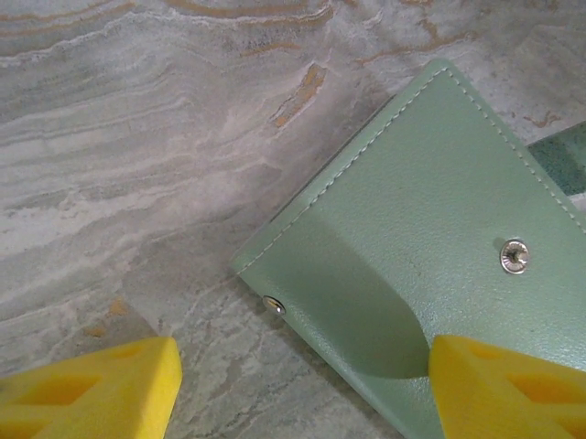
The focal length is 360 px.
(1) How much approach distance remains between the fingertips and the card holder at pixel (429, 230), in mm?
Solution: 16 millimeters.
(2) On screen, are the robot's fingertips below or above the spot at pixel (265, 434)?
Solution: Above.
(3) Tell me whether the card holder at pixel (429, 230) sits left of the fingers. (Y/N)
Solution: N.
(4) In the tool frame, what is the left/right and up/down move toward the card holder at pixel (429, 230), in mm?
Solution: Right: 34 millimeters; up: 28 millimeters.
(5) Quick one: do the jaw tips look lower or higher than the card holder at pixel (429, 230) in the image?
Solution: Lower.
